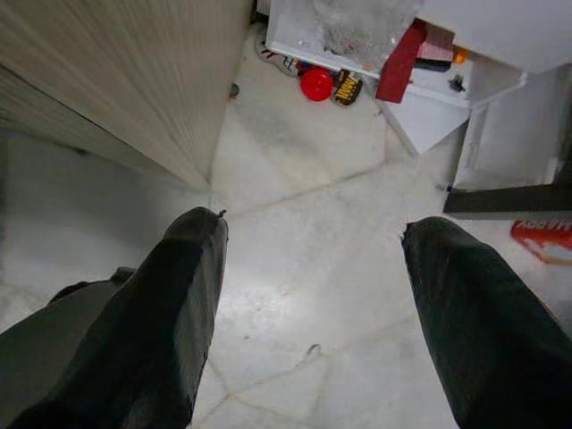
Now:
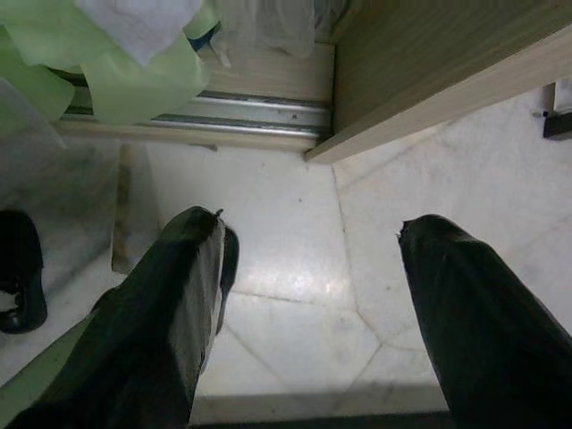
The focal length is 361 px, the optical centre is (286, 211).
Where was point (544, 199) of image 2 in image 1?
hidden
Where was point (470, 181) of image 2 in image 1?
[358, 242]
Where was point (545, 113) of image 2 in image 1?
[449, 188]
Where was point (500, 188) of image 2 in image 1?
[389, 255]
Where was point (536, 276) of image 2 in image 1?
[414, 355]
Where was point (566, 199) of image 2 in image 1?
hidden
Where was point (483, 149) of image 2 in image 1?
[378, 212]
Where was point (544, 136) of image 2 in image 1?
[444, 211]
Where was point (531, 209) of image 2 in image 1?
hidden
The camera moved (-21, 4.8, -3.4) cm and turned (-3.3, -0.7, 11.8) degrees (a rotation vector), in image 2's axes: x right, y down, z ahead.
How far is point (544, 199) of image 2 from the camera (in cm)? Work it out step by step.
Same point in image 1: hidden, so can't triangulate
Depth by eye: about 72.0 cm
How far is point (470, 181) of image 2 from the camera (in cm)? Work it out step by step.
Same point in image 1: (358, 242)
Lens distortion: small
With the camera's turn undone = (358, 242) rotated by (3.3, 0.7, -11.8) degrees = (365, 206)
Parallax in x = 365 - 470 = -105 px
Pixels from centre = 365 - 286 = 79 px
Depth = (focal length * move right - pixels from centre * move ahead) / parallax = (361 * (-21) - 79 * (-3.4)) / (-105) = (-7581 - (-268.6)) / (-105) = -7312.4 / (-105) = 69.6 cm
